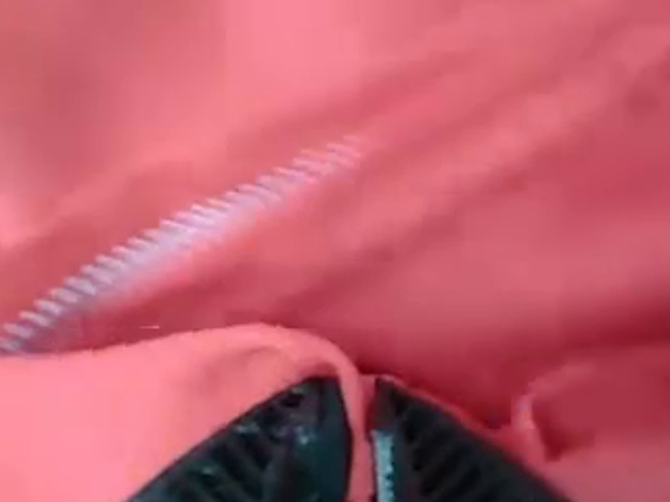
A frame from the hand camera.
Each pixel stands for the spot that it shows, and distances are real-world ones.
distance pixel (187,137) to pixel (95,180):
15 mm
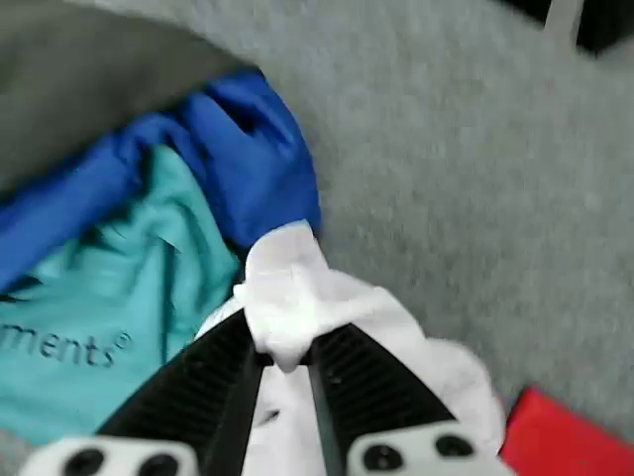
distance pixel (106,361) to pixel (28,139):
136 mm
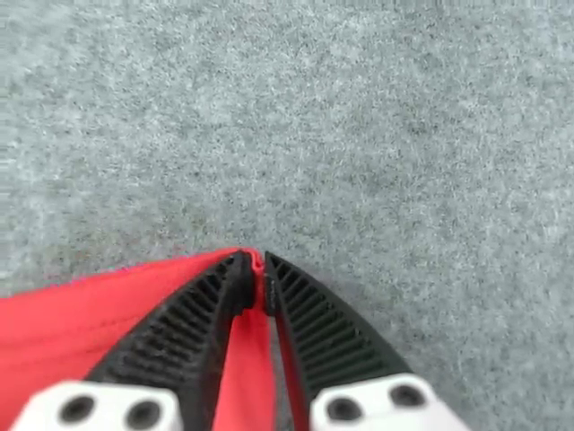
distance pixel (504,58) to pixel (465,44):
19 mm
